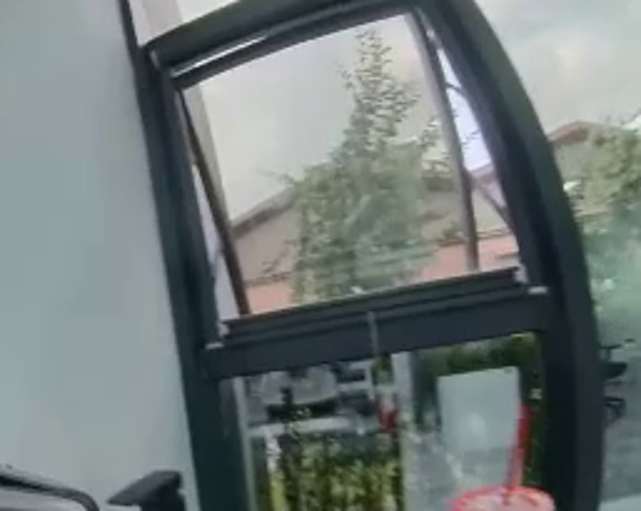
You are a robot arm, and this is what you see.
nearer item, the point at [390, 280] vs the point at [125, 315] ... The point at [125, 315].
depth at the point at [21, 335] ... 55.7 cm.
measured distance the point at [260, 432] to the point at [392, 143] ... 76.2 cm.
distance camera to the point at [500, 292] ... 77.2 cm.
